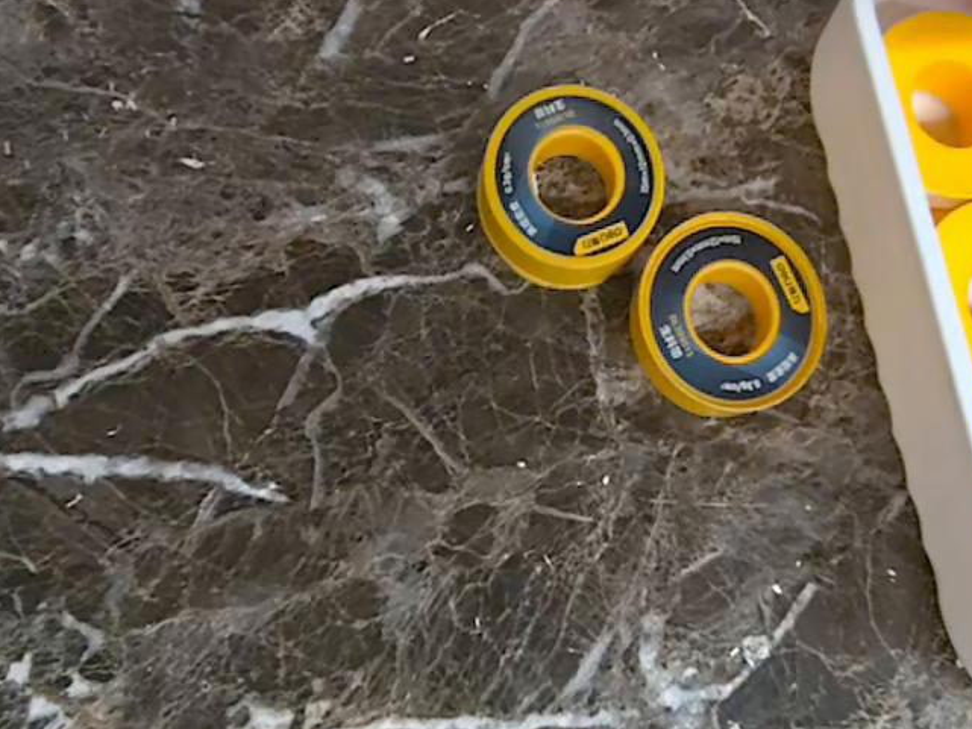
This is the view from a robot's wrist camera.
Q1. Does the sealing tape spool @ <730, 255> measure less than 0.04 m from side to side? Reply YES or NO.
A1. NO

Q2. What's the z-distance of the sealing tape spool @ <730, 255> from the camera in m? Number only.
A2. 0.303

